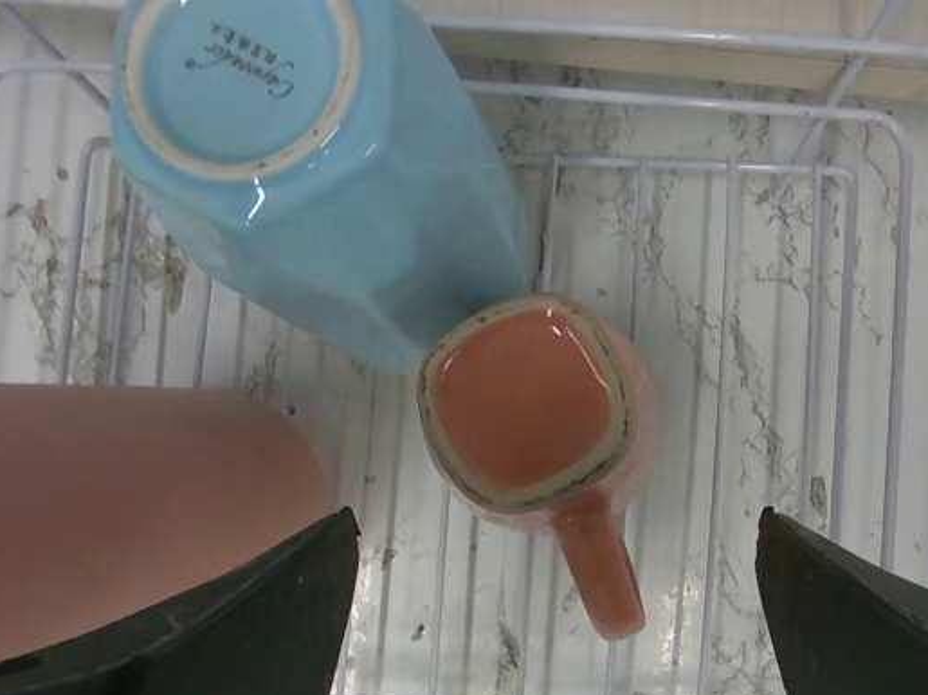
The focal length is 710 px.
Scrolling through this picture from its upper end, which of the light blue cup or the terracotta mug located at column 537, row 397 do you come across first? The light blue cup.
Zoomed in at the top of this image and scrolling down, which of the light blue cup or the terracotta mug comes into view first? The light blue cup.
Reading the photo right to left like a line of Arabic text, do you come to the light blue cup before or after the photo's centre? After.
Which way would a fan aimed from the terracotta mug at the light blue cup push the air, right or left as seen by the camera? Left.
